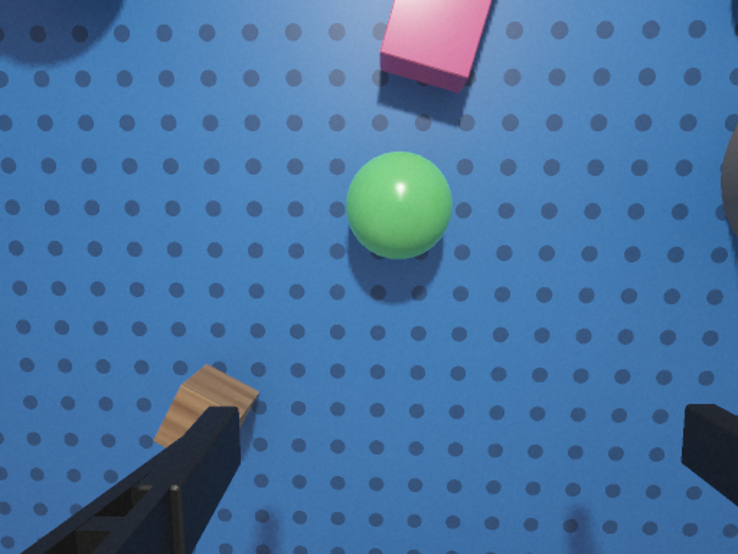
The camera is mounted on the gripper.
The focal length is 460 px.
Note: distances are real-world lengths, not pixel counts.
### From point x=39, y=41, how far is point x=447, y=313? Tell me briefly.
About 205 mm.

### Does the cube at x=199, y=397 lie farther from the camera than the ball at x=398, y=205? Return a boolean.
true

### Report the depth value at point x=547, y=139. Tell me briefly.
Depth: 187 mm.

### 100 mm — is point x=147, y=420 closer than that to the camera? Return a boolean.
false

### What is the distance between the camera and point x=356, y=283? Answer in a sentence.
It's roughly 198 mm from the lens.

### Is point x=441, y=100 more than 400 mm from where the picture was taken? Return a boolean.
false

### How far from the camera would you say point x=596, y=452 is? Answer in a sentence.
The camera is 203 mm from point x=596, y=452.

